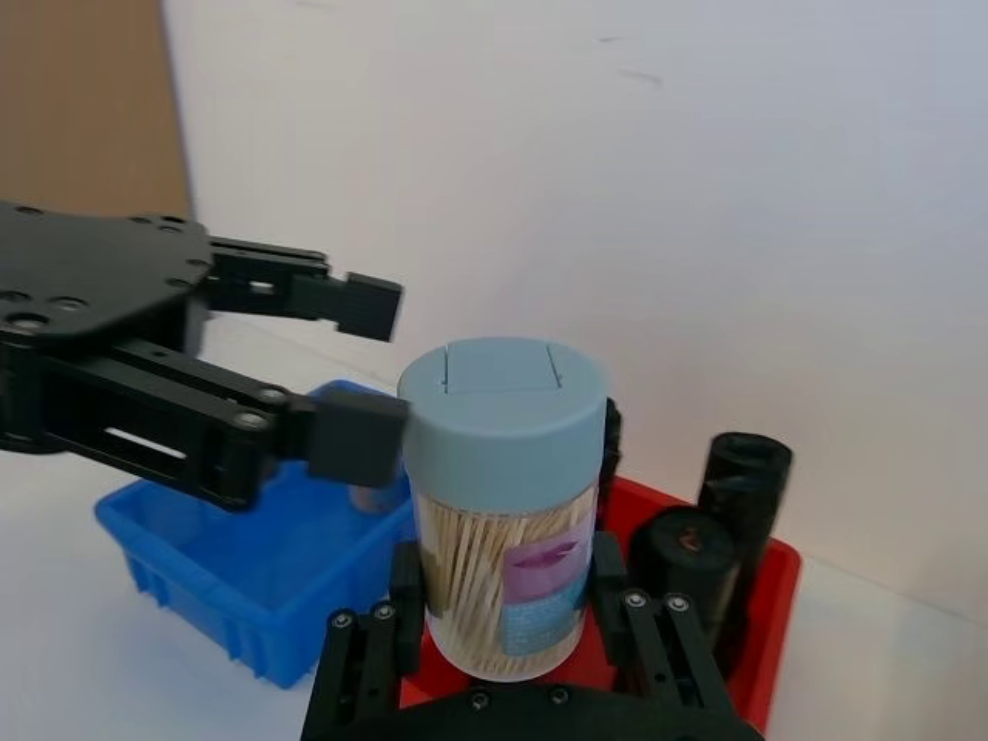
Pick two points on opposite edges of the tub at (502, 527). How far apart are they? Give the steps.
Physical size ≈ 4.2 cm
Edge pixels: (414, 510), (596, 510)
Size in the image = 596 − 414 = 182 px
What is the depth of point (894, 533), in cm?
46.8
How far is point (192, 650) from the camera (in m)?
0.390
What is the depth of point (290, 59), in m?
0.622
